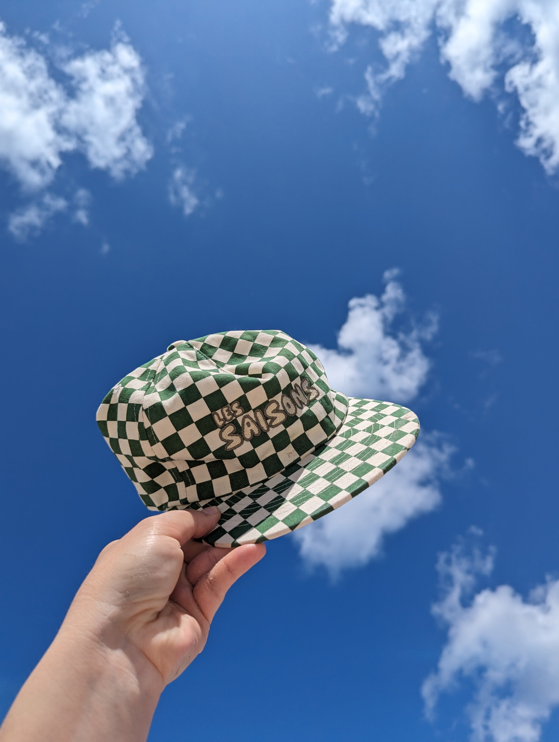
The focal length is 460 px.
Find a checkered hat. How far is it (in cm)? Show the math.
Pixel: (249, 435)
Edge pixels: (97, 415), (407, 450)
Span in the image = √((407 - 97)² + (450 - 415)²) = 312 px
Real span ≈ 24.0 cm
Distance = focal length × real span / span in the image = 460 × 24.0 / 312 = 35.4 cm
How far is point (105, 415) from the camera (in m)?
0.38
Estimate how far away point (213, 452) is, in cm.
34.5
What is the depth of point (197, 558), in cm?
35.8
